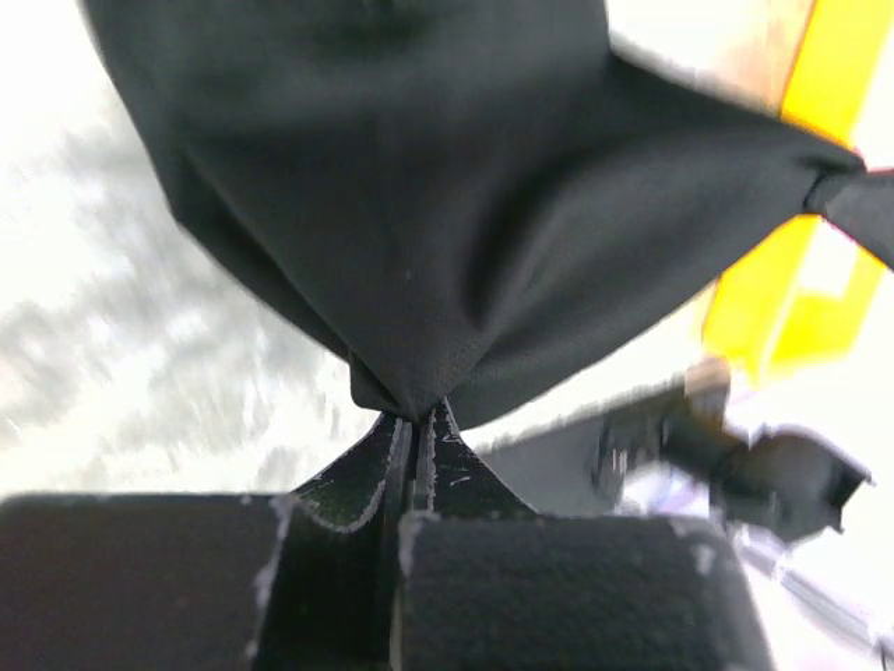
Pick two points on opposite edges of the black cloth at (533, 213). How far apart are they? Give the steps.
Actual span ~ 23.6 cm
Opposite edges: (173, 213), (798, 213)
Apparent span = 798 - 173 = 625 px
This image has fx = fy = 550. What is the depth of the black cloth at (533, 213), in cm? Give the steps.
Distance from the camera = focal length * actual span / apparent span = 550 * 23.6 / 625 = 20.8 cm
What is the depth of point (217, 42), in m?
0.186
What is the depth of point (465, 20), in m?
0.233
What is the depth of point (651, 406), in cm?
47.4
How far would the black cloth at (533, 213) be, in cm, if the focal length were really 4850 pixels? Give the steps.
Distance from the camera = focal length * actual span / apparent span = 4850 * 23.6 / 625 = 183.1 cm
